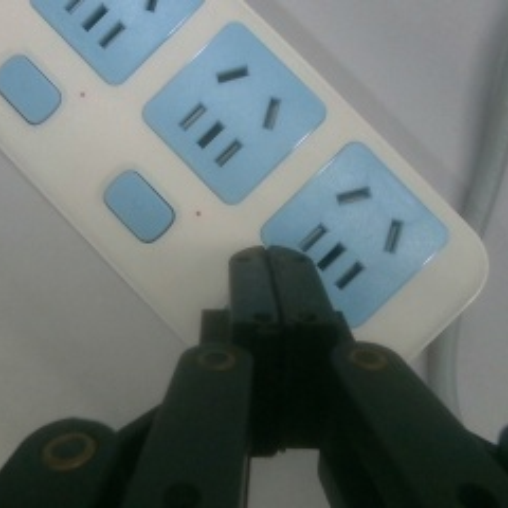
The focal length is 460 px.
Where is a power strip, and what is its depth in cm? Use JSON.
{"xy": [159, 111], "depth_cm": 11.5}
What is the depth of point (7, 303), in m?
0.15
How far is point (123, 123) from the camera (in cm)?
11.6
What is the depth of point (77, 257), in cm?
14.6
